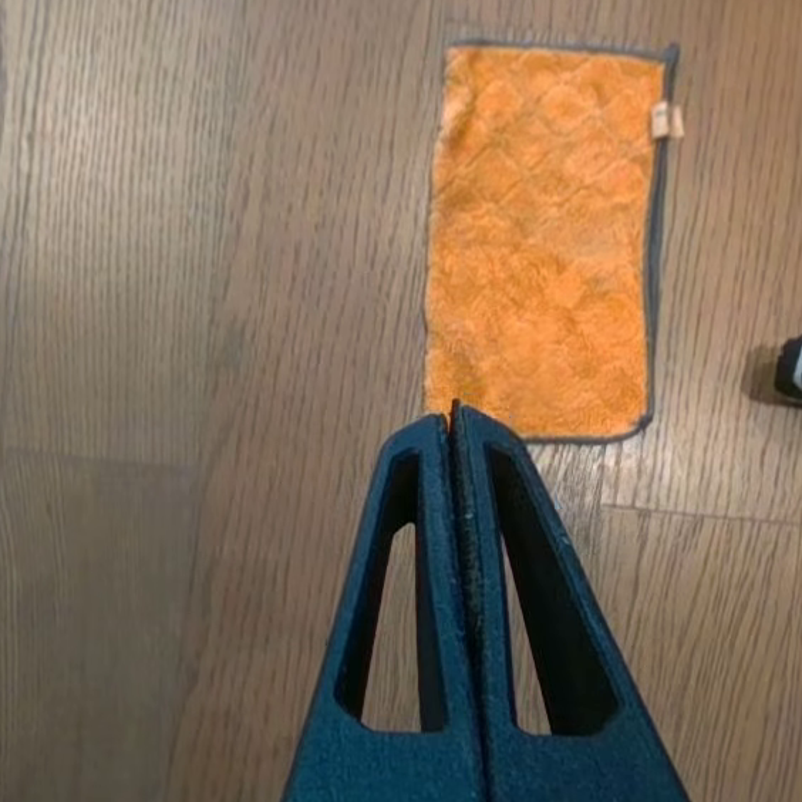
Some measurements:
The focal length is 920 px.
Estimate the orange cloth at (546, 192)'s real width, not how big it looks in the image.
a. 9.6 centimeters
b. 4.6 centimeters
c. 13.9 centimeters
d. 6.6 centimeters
c
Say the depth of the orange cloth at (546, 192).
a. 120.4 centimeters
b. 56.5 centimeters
b
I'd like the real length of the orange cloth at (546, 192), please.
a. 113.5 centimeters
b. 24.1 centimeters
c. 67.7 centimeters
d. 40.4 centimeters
b
